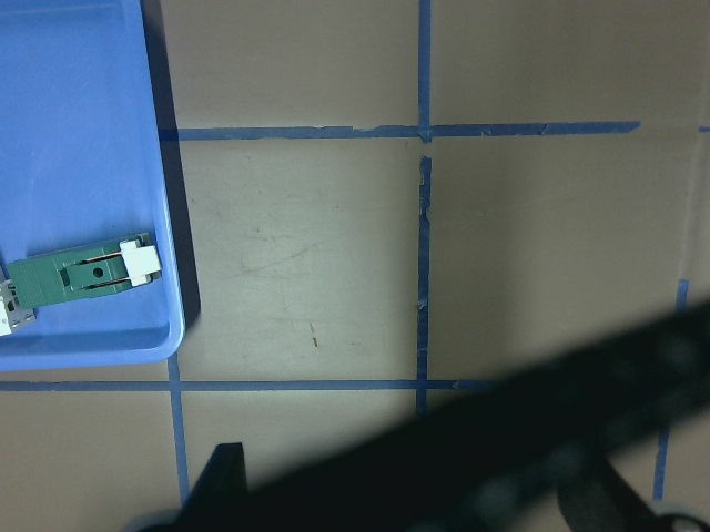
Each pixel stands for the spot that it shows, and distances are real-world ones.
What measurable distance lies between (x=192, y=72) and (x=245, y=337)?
0.242 meters

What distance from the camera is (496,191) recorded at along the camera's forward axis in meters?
0.456

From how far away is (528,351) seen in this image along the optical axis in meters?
0.489

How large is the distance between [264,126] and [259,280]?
0.457ft

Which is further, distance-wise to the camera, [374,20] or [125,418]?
[125,418]

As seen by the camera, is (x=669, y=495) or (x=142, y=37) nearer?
(x=142, y=37)

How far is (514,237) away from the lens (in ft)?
1.525

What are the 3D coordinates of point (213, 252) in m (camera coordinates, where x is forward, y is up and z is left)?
(0.472, 0.012, 0.135)

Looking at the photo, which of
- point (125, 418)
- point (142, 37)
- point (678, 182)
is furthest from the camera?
point (125, 418)

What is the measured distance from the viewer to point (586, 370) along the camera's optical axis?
0.492 m

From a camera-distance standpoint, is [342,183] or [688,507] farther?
[688,507]

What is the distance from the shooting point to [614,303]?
1.565 feet

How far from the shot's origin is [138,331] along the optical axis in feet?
1.595

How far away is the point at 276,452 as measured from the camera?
1.693ft

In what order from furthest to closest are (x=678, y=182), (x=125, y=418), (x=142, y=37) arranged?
(x=125, y=418), (x=678, y=182), (x=142, y=37)

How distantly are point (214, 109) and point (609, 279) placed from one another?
38.6cm

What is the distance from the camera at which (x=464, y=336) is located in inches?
19.15

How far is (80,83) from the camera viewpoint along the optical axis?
44.0 cm

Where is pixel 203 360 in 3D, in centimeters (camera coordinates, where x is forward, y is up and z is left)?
(49.6, -9.3, 15.1)

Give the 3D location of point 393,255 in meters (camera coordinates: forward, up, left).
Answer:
(0.470, 0.009, -0.030)

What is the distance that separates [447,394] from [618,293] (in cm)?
18.5

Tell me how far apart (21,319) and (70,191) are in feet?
0.413

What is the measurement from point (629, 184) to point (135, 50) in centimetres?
43.8
